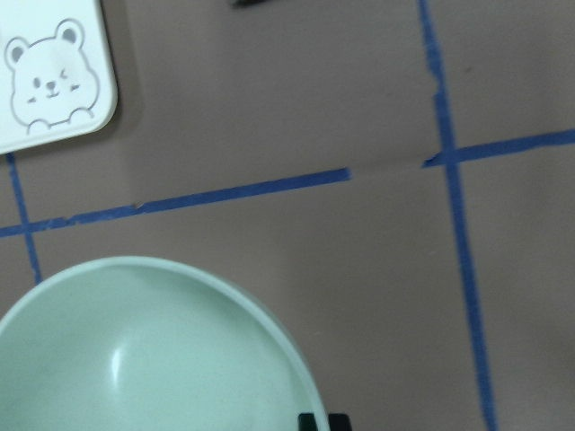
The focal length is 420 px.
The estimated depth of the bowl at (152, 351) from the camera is 0.19 m.
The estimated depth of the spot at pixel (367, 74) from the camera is 0.31 m.
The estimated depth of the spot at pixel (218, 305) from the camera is 0.18 m.
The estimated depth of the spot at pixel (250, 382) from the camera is 0.18 m.
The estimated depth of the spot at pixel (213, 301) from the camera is 0.18 m.
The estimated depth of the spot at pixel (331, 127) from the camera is 0.32 m.
